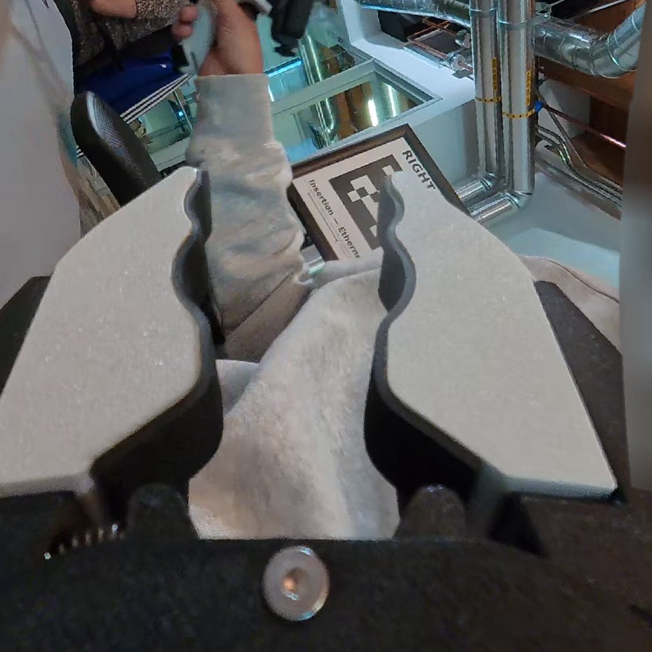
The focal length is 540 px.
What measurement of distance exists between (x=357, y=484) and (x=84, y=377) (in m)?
0.214

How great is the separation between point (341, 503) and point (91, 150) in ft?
0.801

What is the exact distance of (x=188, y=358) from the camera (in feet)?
0.260

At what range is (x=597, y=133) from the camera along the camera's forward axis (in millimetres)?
3019

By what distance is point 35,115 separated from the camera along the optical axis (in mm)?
276

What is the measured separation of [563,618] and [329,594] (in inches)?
0.81

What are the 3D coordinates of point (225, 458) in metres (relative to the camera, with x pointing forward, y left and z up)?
(0.261, 0.045, -0.055)

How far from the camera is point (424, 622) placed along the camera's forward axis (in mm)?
54

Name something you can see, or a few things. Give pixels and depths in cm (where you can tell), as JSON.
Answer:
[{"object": "grey sleeve", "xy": [252, 216], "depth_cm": 49.8}, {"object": "framed marker card", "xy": [364, 196]}]

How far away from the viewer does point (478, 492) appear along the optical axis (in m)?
0.070

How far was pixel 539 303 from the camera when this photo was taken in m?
0.089

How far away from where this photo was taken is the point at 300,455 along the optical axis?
10.44 inches

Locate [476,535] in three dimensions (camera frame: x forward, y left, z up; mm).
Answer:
(74, -18, -24)

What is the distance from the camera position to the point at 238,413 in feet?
0.914
